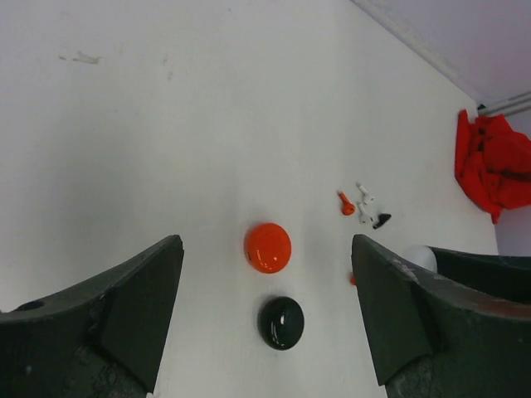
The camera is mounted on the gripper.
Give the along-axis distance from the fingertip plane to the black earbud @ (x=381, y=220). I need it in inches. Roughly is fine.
~7 inches
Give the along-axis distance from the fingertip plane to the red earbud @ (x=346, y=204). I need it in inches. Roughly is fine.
~7 inches
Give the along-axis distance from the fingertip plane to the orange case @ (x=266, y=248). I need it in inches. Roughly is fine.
~3 inches
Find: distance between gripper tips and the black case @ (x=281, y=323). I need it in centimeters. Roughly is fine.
~18 centimeters
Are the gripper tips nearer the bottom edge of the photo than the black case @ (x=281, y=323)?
No
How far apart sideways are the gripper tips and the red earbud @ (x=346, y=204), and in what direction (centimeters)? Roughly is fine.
10 centimeters right
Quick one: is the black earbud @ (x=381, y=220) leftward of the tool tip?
No
